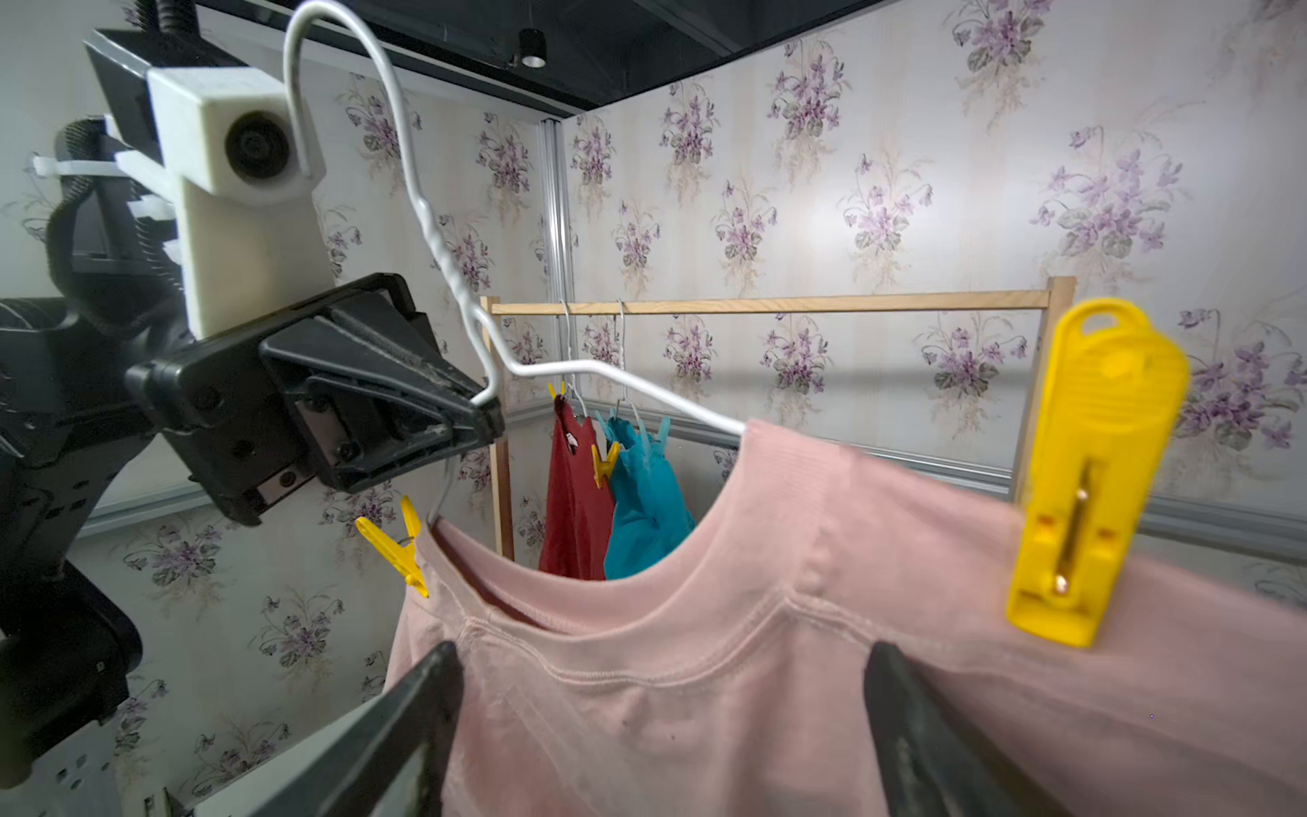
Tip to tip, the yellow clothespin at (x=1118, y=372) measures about 53 mm.
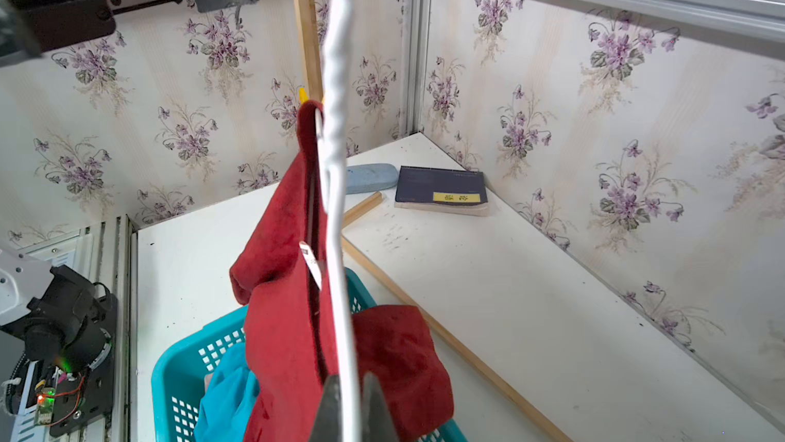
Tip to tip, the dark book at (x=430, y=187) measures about 184 mm.
